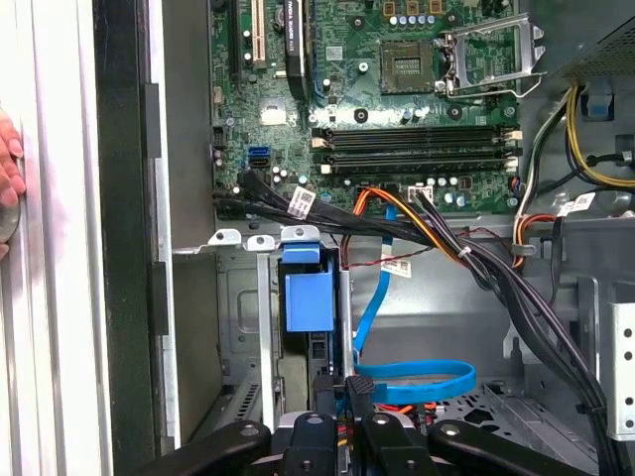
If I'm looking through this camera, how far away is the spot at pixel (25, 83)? 34.2 centimeters.
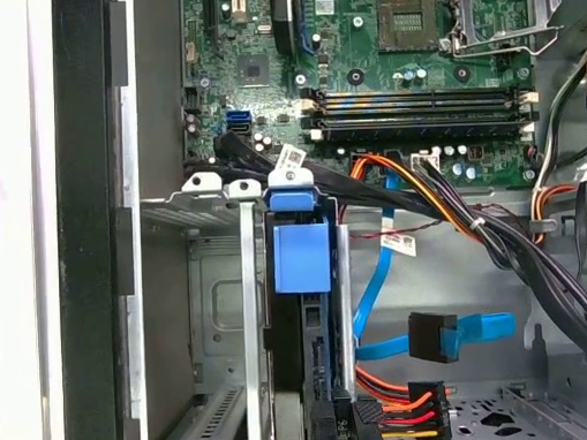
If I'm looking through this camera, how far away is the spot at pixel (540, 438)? 23.9 centimeters.
